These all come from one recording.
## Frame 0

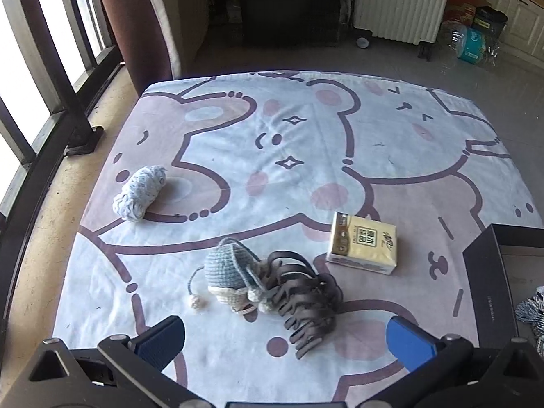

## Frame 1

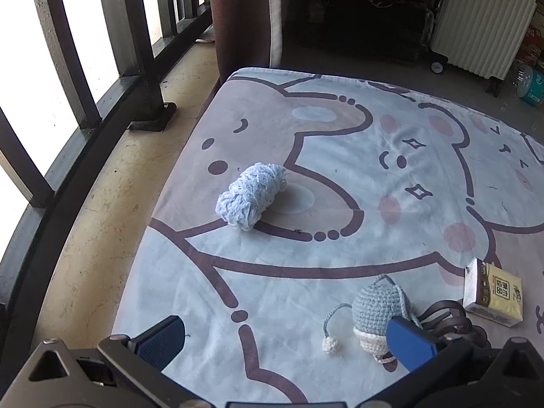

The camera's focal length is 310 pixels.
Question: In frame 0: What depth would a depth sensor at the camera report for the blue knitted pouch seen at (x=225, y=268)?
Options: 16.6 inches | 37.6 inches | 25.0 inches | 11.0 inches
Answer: 11.0 inches

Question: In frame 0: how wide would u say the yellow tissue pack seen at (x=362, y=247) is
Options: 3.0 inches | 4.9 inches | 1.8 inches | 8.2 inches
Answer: 3.0 inches

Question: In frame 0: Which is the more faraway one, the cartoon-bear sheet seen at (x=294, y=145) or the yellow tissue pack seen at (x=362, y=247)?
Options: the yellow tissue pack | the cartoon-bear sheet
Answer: the cartoon-bear sheet

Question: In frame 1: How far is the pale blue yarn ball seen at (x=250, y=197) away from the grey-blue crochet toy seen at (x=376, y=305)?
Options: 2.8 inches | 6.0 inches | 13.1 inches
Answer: 6.0 inches

